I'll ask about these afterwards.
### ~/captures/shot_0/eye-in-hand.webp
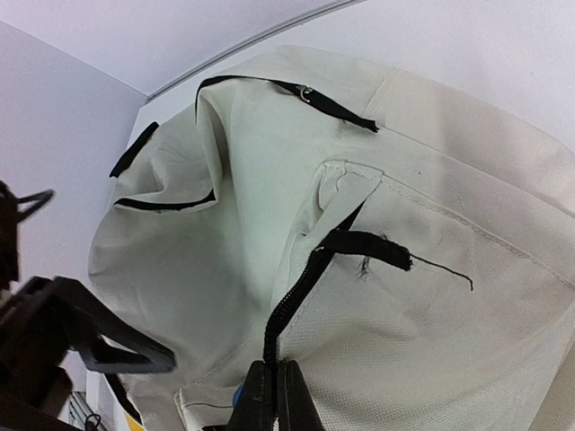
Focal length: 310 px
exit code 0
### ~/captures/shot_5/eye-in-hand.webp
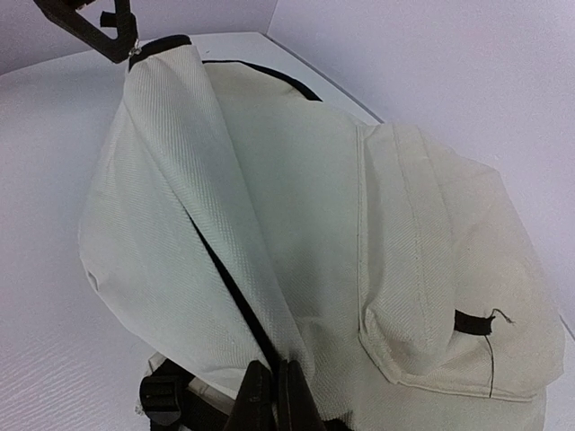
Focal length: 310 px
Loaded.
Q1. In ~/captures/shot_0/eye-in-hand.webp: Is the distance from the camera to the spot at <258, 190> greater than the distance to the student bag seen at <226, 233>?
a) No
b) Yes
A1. a)

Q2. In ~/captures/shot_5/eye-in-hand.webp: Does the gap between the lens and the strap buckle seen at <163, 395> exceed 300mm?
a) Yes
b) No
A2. b)

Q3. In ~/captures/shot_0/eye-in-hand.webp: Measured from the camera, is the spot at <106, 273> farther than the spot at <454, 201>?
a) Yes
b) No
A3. a)

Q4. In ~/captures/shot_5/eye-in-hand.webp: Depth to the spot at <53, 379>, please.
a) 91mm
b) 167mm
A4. b)

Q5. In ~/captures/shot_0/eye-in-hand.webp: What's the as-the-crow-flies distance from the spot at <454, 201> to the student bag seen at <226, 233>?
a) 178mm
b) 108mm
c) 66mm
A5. a)

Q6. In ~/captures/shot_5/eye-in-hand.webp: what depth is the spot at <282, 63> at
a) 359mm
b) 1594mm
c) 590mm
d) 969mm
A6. c)

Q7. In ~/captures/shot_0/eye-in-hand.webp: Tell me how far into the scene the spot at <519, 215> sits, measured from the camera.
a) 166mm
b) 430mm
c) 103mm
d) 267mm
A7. a)

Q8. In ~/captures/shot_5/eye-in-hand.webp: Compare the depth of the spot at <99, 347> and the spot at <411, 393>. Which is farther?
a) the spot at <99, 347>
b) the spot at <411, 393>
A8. b)

